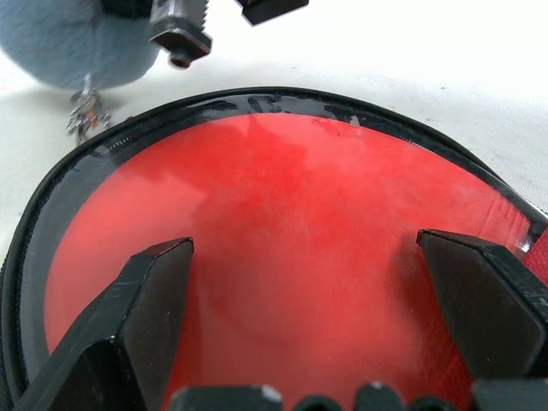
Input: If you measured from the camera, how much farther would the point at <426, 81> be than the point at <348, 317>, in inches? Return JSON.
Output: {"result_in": 4.6}
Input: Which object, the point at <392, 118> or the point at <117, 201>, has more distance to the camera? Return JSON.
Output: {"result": "point at <392, 118>"}
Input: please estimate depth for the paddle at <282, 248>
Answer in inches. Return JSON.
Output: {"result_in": 4.4}
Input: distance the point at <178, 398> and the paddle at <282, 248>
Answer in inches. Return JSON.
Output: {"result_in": 2.6}
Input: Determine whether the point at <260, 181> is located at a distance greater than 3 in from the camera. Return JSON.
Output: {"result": true}
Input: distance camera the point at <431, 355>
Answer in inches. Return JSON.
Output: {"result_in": 3.5}
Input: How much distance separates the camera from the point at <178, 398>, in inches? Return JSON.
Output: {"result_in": 1.9}
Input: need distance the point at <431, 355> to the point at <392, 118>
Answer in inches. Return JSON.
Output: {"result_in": 4.1}
